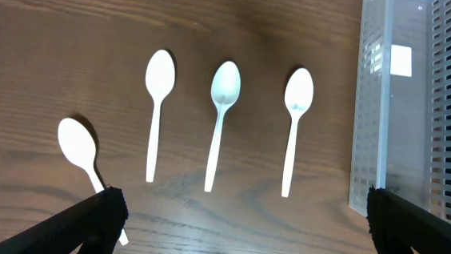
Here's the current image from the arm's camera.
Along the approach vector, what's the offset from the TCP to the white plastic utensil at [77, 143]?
19.6 cm.
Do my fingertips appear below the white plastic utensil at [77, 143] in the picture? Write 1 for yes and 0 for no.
1.
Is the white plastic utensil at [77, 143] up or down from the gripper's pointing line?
Down.
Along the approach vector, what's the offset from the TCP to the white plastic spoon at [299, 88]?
25.2 cm.
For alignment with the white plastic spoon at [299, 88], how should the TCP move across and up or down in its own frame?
Right: 7.4 cm; down: 5.4 cm.
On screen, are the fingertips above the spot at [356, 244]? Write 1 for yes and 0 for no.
1.
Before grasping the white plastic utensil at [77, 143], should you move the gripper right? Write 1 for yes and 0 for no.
0
